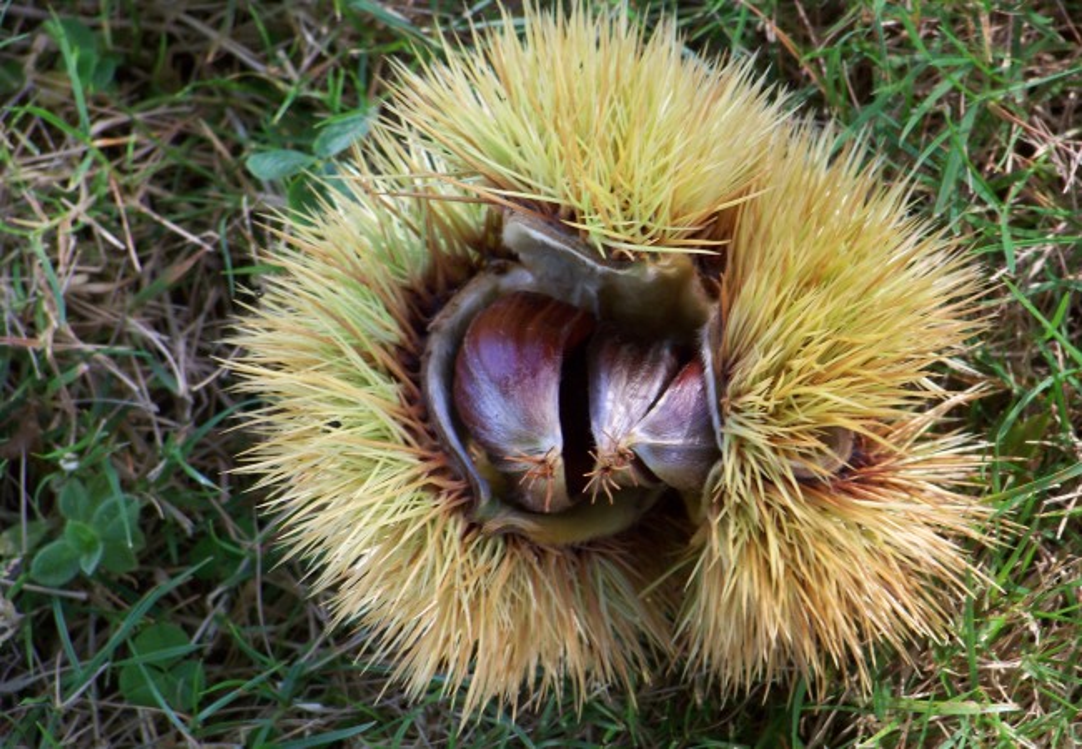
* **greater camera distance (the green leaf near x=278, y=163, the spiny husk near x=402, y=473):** the green leaf
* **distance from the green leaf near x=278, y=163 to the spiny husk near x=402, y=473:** 0.07 metres
